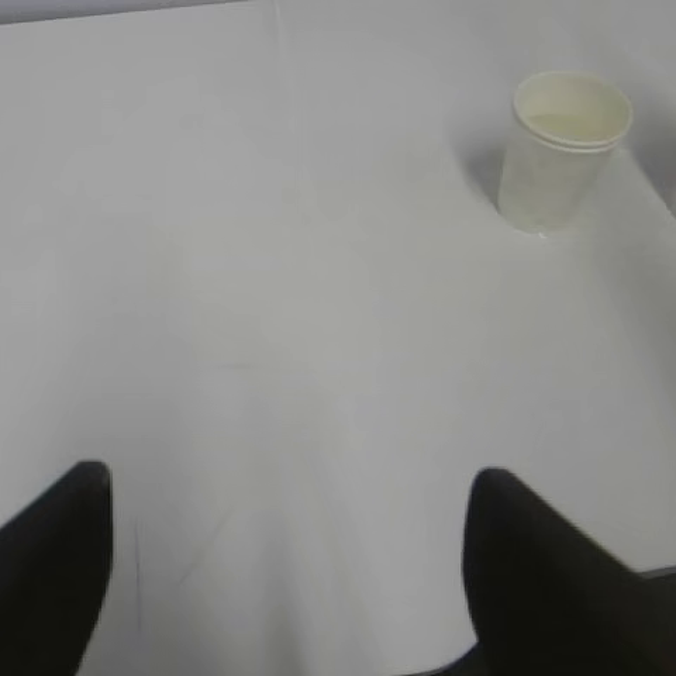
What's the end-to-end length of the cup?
Approx. 9.6 cm.
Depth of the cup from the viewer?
Approx. 38.4 cm.
